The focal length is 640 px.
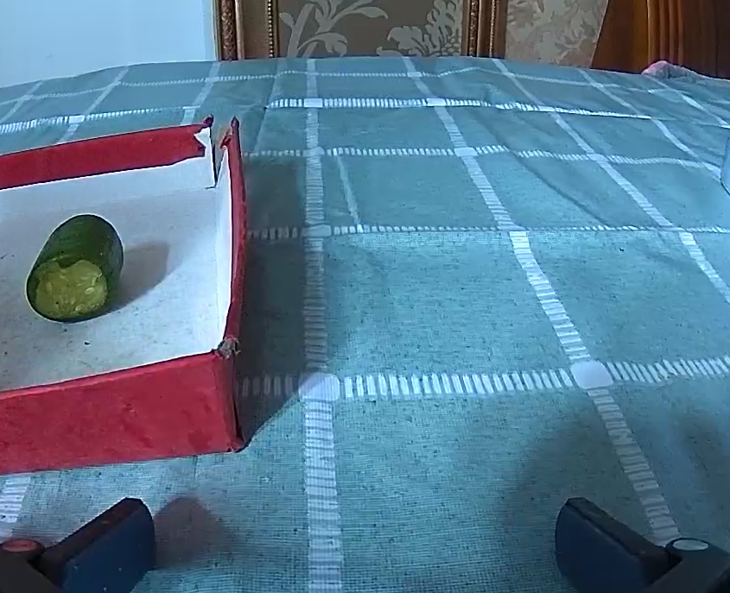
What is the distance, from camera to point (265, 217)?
301 mm

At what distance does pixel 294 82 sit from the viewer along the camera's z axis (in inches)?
20.46

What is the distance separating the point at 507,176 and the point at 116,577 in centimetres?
30.0

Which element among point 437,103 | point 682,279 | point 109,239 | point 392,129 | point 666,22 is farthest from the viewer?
point 666,22

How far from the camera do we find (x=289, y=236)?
0.28 meters

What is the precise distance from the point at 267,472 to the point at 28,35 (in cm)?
85.4

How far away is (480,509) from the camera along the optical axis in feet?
0.52

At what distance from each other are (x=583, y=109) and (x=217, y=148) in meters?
0.31

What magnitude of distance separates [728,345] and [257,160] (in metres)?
0.27

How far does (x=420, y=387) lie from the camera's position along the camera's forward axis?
20.0cm

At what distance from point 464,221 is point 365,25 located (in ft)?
2.12

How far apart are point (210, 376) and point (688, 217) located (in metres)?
0.28

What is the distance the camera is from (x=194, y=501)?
0.522 feet

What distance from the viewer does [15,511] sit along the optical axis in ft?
0.50

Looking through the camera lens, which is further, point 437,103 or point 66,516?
point 437,103

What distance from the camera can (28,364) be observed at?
0.670 ft

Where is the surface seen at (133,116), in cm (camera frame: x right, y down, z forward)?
(-17.1, -13.7, 44.7)

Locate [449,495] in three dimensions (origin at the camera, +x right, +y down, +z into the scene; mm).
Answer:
(23, 52, 164)

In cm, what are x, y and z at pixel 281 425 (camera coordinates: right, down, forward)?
(-2.4, 3.7, 18.5)

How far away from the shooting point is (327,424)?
18.5cm

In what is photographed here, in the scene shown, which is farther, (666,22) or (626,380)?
(666,22)

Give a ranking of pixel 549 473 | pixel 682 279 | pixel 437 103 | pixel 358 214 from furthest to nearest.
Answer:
1. pixel 437 103
2. pixel 358 214
3. pixel 682 279
4. pixel 549 473

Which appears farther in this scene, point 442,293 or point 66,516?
point 442,293
